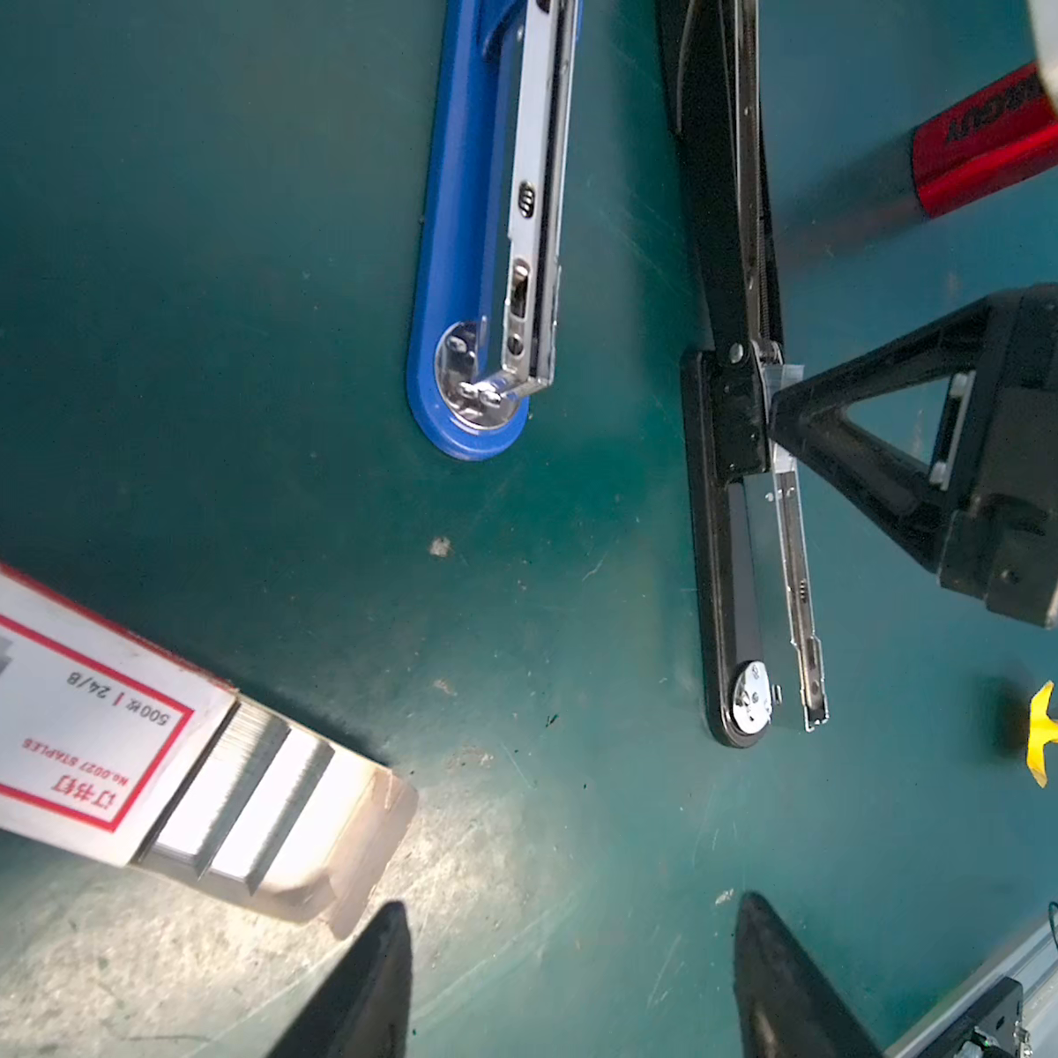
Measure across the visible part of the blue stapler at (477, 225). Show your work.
Physical span ≈ 3.8 cm
Opposite edges: (425, 222), (559, 232)
Span in pixels = √((559 − 425)² + (232 − 222)²) = 134 px
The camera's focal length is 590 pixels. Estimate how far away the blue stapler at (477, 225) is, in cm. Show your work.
Depth = focal length × physical span / span in pixels = 590 × 3.8 / 134 = 16.7 cm
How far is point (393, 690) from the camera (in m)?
0.167
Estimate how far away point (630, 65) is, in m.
0.210
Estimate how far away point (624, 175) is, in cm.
21.0
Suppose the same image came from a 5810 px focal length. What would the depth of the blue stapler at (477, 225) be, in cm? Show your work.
Depth = focal length × physical span / span in pixels = 5810 × 3.8 / 134 = 164.8 cm
